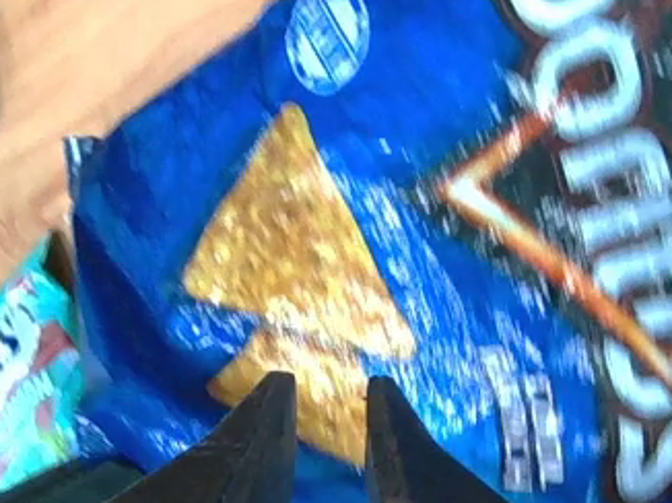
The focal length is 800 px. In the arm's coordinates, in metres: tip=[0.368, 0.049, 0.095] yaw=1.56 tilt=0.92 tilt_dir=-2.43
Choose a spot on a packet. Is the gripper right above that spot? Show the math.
Packet: pixel (13, 357)
Spot straight below the gripper: (490, 331)
Error right in the picture ~ -0.251 m
Error up in the picture ~ -0.060 m
Picture right, in the arm's axes = (cos(yaw), sin(yaw)) = (cos(1.56), sin(1.56)) = (0.011, 1.000)
Picture up, in the arm's axes = (-sin(yaw), cos(yaw)) = (-1.000, 0.011)
Move = error right * picture right + error up * picture up = -0.251 * (0.011, 1.000) + (-0.060) * (-1.000, 0.011) = (0.057, -0.252) m
New position = tip + move = (0.368, 0.049) + (0.057, -0.252) = (0.425, -0.203) m
Distance to move = sqrt(0.057**2 + (-0.252)**2) = 0.258 m
Lined up (within 0.02 m)? 0.258 >= 0.02, so no
